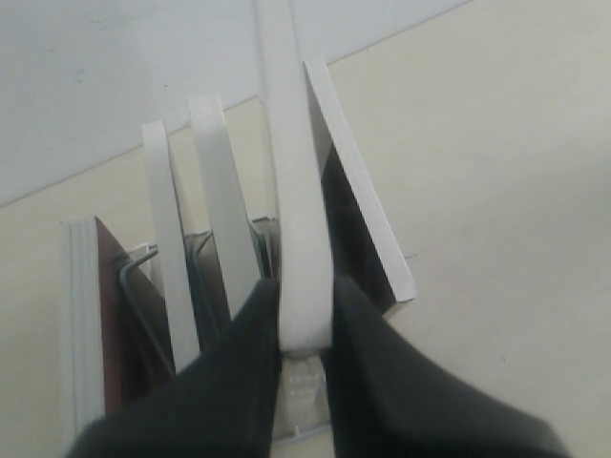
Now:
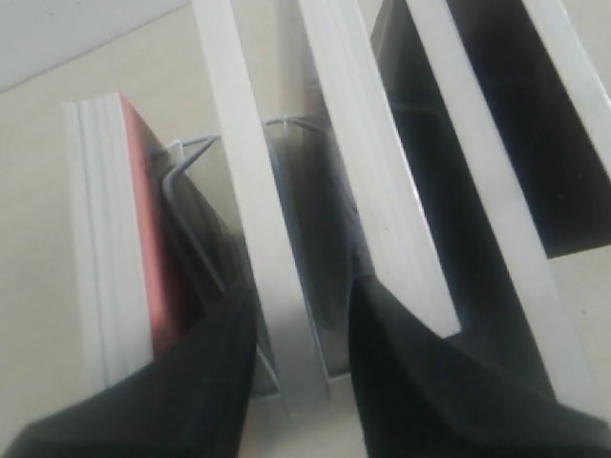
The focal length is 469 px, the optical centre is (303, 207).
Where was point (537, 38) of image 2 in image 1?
[347, 183]
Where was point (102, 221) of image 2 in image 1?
[78, 294]
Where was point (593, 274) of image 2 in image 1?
[477, 348]
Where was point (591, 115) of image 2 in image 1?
[374, 228]
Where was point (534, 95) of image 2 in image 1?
[352, 215]
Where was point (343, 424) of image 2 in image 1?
out of view
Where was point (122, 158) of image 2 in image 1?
[94, 256]
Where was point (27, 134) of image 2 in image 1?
[21, 240]
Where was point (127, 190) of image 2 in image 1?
[95, 275]
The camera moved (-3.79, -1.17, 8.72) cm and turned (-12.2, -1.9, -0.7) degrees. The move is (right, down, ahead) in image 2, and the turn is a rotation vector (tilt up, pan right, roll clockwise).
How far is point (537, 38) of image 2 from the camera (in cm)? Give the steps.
In image 1: (347, 183)
Lens distortion: small
Without the rotation = (347, 183) rotated by (12.2, 1.9, 0.7) degrees = (366, 81)
Shift in x = 366 - 537 = -171 px
Pixels from centre = 366 - 303 = 63 px
Depth = (focal length * move right - pixels from centre * move ahead) / shift = (469 * (-3.79) - 63 * 8.72) / (-171) = (-1777.51 - 549.36) / (-171) = -2326.87 / (-171) = 13.6 cm
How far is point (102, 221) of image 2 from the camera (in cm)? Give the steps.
In image 1: (78, 294)
Lens distortion: small
Without the rotation = (78, 294) rotated by (12.2, 1.9, 0.7) degrees = (100, 190)
Shift in y = 190 - 221 = -31 px
Pixels from centre = 190 - 207 = -17 px
Depth = (focal length * move down - pixels from centre * move ahead) / shift = (469 * (-1.17) - (-17) * 8.72) / (-31) = (-548.73 - (-148.24)) / (-31) = -400.49 / (-31) = 12.9 cm
